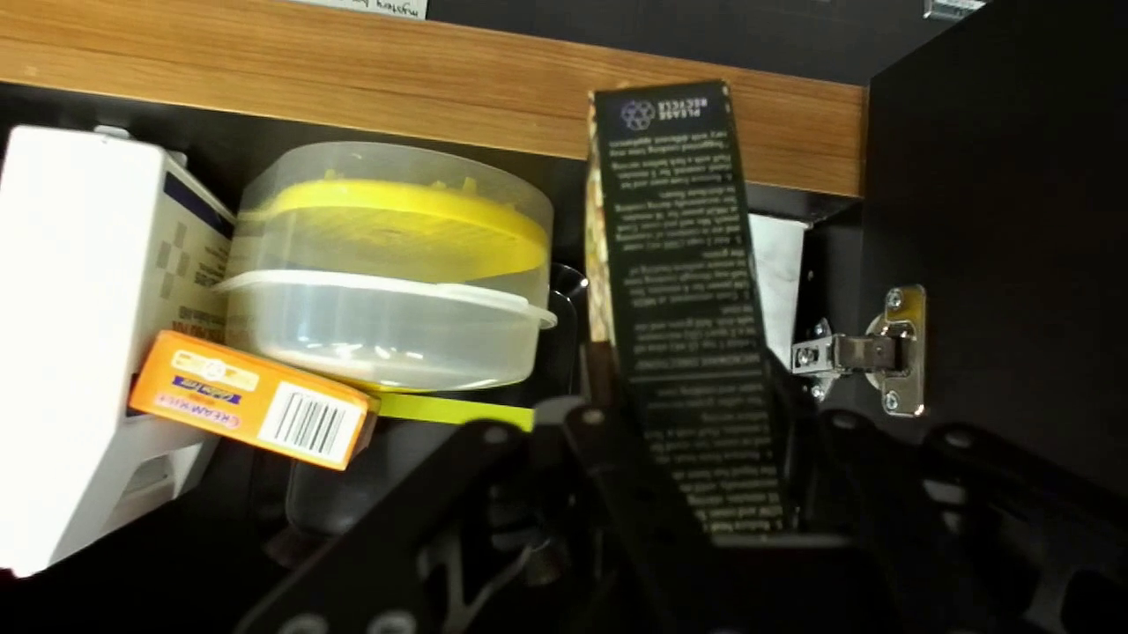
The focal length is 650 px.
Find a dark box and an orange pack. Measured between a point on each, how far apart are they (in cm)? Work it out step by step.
Dark box: at (678, 265), depth: about 14.2 cm
Orange pack: at (256, 401), depth: about 31.5 cm
Difference across the image: about 18.3 cm
Depth difference = 31.5 - 14.2 = 17.3 cm
Distance = sqrt(difference across the image^2 + depth difference^2) = sqrt(18.3^2 + 17.3^2) = 25.2 cm
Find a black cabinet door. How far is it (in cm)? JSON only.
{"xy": [1014, 246], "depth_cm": 21.6}
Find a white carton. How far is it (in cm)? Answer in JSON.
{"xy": [79, 290], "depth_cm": 29.6}
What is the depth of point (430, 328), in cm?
30.7
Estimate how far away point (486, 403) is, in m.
0.546
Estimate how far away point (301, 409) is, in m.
0.320
